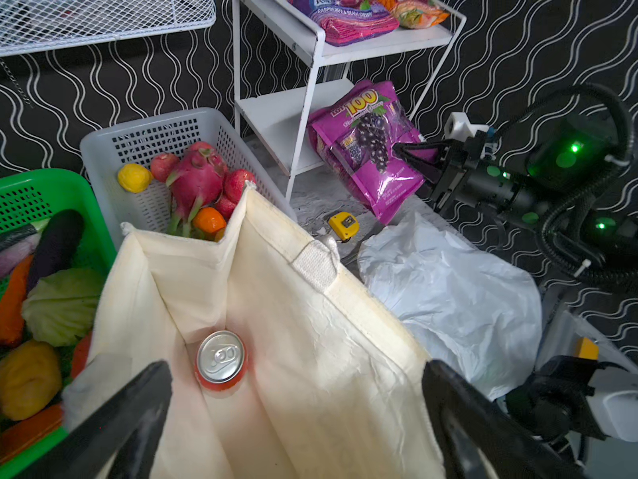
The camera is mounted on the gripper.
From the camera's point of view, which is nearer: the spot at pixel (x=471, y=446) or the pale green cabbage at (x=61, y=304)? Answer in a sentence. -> Of the spot at pixel (x=471, y=446) and the pale green cabbage at (x=61, y=304), the camera is closer to the spot at pixel (x=471, y=446).
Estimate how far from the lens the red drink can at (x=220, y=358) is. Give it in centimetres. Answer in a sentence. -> The red drink can at (x=220, y=358) lies at roughly 31.8 centimetres from the camera.
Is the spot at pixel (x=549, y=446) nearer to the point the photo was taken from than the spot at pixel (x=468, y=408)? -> No.
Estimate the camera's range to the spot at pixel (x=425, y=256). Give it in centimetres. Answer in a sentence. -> In this image, the depth of the spot at pixel (x=425, y=256) is roughly 55.7 centimetres.
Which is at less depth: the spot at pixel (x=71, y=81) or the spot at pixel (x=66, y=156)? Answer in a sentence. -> Depth-wise, of the spot at pixel (x=71, y=81) and the spot at pixel (x=66, y=156), the nearer is the spot at pixel (x=71, y=81).
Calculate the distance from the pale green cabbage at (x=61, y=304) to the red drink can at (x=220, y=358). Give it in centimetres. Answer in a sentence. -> The segment joining the pale green cabbage at (x=61, y=304) and the red drink can at (x=220, y=358) has a length of 21.8 centimetres.
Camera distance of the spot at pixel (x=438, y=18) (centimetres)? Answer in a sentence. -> Seen from the camera, the spot at pixel (x=438, y=18) lies at a depth of 41.2 centimetres.
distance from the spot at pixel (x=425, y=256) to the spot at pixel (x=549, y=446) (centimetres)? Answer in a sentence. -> A straight line from the spot at pixel (x=425, y=256) to the spot at pixel (x=549, y=446) would be 29.9 centimetres long.
